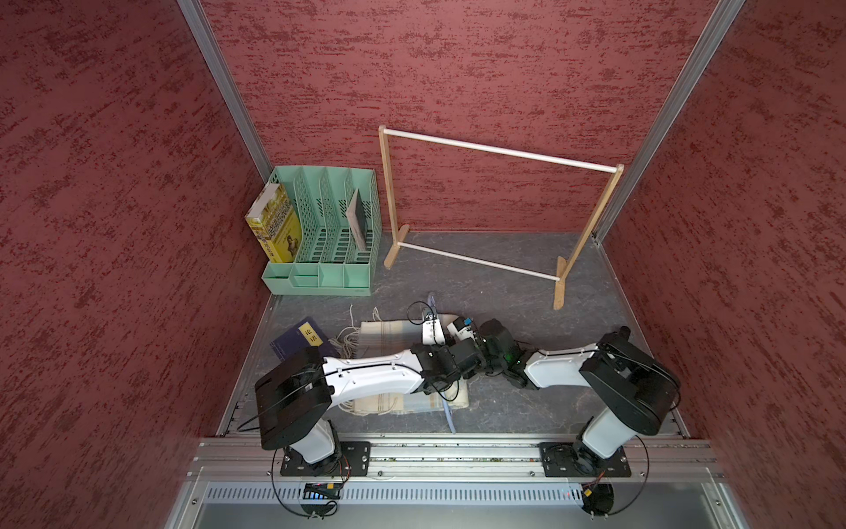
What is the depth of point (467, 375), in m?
0.762
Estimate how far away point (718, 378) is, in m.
0.754
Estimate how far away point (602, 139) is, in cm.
97.2
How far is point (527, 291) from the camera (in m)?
1.071
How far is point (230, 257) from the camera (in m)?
0.884
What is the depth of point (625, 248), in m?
1.118
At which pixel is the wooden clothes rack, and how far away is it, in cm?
(399, 232), 122.5 cm
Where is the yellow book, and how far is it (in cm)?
(272, 218), 95.7 cm
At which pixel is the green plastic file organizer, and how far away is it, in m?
(330, 265), 1.013 m
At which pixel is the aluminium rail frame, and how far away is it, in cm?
(413, 482), 74.4 cm
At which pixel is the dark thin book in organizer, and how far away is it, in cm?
(355, 214), 103.2 cm
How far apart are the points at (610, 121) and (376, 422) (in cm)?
105.8
